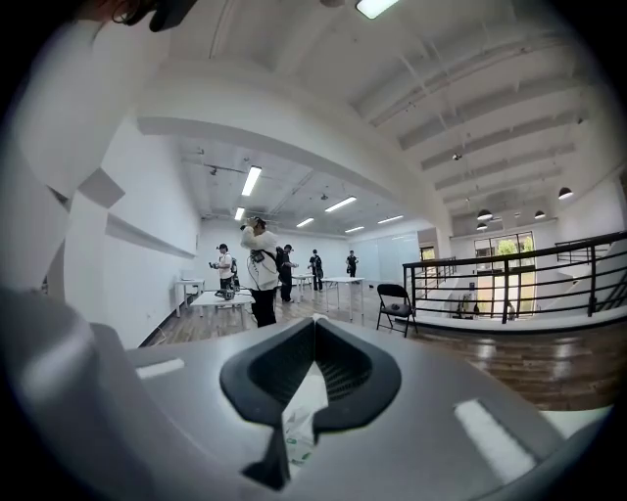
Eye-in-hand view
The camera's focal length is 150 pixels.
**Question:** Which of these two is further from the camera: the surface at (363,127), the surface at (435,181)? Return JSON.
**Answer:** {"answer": "surface at (435,181)"}

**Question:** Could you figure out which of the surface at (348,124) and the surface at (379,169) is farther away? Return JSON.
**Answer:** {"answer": "surface at (379,169)"}

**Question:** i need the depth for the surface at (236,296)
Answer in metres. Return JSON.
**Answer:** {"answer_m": 1.38}

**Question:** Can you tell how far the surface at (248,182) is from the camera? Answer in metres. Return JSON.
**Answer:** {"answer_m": 2.63}

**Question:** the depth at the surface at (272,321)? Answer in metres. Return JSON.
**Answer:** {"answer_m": 1.60}

